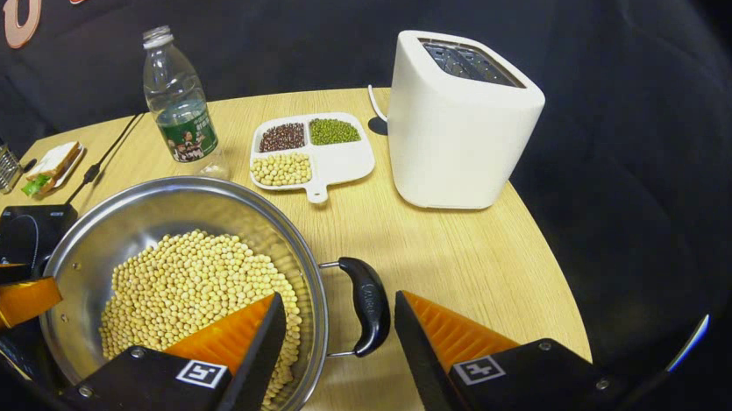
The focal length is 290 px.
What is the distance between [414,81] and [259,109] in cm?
33.3

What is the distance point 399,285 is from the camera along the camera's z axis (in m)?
0.246

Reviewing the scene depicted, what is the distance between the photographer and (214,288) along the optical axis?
202mm

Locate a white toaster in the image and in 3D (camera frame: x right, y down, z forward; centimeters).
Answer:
(460, 127), at (8.1, -7.2, 21.7)

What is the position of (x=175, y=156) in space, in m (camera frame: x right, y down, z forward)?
(-0.206, -0.056, 0.250)

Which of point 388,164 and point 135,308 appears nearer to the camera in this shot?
point 135,308

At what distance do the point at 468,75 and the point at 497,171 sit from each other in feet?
0.368

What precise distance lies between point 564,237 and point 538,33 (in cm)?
58.0

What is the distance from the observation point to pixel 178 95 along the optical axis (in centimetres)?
20.5

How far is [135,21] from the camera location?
0.300 meters

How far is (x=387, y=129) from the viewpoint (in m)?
0.414

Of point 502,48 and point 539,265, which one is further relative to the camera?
point 502,48

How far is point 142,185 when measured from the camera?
19.7 centimetres

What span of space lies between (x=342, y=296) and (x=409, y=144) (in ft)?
0.553

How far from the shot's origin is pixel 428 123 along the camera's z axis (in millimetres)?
223

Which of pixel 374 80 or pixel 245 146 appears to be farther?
pixel 374 80

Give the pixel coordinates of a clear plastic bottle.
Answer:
(178, 101)

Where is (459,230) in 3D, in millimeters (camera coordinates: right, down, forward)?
(101, 33, 291)

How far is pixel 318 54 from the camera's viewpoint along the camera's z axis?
487 mm
